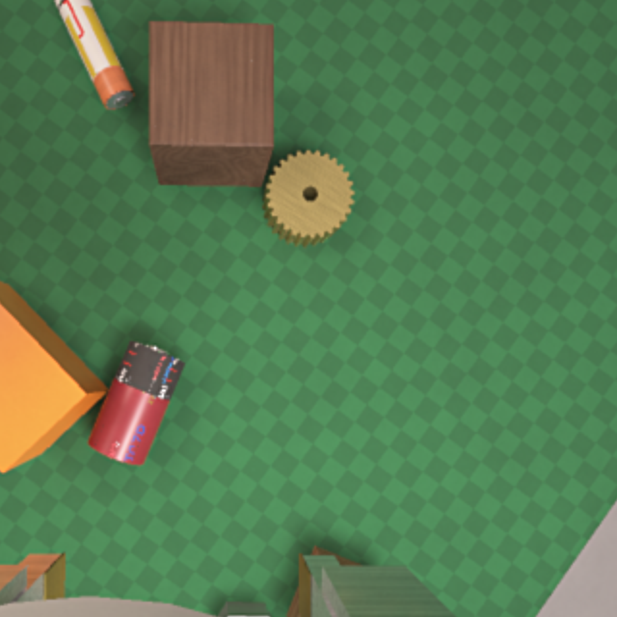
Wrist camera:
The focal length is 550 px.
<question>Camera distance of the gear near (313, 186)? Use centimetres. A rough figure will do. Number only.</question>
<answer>32</answer>
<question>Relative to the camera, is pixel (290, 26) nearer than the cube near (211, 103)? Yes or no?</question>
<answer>No.</answer>
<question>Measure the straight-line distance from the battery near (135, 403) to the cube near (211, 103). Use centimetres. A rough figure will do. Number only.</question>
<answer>15</answer>
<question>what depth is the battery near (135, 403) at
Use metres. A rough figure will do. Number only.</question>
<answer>0.27</answer>
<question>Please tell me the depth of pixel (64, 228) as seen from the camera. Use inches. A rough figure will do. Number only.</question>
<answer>12</answer>
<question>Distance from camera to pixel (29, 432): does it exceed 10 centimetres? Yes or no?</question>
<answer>Yes.</answer>
